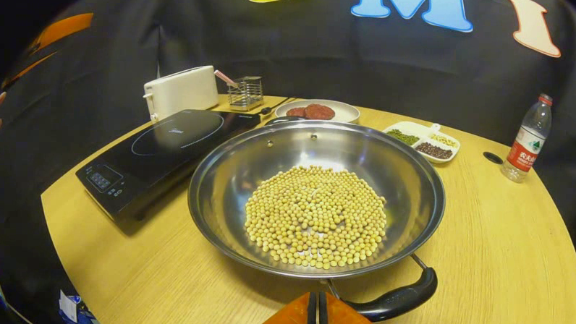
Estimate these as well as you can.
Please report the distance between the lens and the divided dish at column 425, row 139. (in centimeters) 44.8 centimeters
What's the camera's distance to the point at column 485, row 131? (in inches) 20.0 inches
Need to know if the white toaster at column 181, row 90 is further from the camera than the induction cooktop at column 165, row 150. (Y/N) Y
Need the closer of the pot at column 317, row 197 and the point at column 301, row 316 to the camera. The point at column 301, row 316
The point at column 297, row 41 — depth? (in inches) 27.3 inches
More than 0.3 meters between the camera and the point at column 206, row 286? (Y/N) N
